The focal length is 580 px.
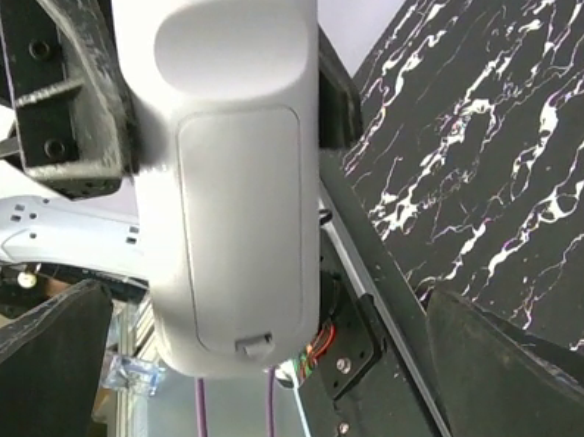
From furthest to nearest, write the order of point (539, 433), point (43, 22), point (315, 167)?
point (43, 22)
point (315, 167)
point (539, 433)

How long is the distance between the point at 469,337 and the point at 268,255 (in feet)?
0.160

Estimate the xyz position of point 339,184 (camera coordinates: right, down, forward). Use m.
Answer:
(0.054, -0.039, 0.671)

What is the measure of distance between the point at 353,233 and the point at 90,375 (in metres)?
0.487

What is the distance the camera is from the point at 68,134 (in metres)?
0.174

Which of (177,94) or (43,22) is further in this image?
(43,22)

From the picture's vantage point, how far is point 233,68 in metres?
0.121

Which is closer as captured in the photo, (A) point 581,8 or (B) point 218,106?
(B) point 218,106

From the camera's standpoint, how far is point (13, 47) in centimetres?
17.0

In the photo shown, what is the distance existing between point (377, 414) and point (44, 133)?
0.384 metres

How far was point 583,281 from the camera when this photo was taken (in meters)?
0.373

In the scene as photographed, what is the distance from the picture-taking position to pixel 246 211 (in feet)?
0.433

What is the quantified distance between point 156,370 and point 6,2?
822mm

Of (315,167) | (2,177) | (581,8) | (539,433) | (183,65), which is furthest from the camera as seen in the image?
(581,8)

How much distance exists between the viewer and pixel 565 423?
0.080 meters

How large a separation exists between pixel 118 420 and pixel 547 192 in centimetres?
83.0

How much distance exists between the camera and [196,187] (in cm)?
12.7

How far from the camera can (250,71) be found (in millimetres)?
123

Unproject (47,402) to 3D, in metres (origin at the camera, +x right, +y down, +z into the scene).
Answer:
(-0.048, 0.036, 0.109)

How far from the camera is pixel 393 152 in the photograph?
23.71 inches

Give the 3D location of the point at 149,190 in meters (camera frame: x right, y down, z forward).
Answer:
(-0.032, -0.006, 0.130)

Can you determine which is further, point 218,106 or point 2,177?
point 2,177

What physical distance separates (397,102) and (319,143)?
511 mm
